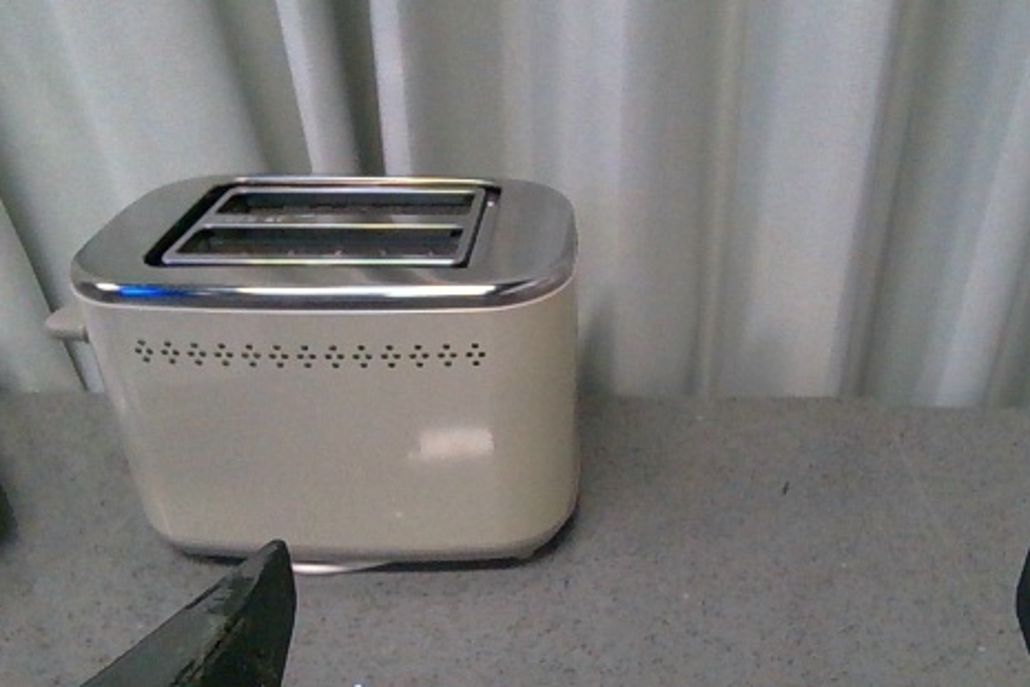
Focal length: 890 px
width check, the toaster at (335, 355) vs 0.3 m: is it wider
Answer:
No
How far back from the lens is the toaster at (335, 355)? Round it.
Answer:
42 cm
